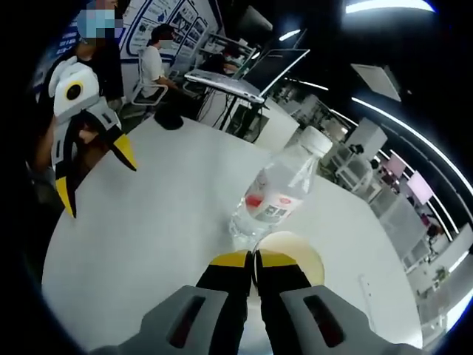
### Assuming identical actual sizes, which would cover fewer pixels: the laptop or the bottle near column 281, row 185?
the laptop

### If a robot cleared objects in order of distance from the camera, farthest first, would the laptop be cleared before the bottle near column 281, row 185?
yes

